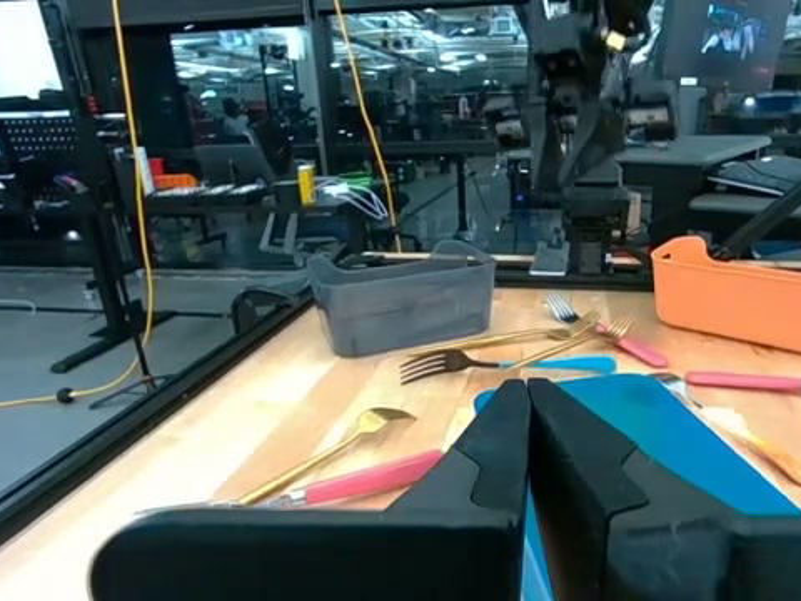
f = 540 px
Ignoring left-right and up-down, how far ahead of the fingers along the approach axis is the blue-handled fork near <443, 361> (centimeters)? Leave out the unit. 38.1
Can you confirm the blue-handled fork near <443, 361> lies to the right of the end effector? nope
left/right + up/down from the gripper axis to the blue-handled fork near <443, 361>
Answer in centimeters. 4.0 to the left, 17.5 down
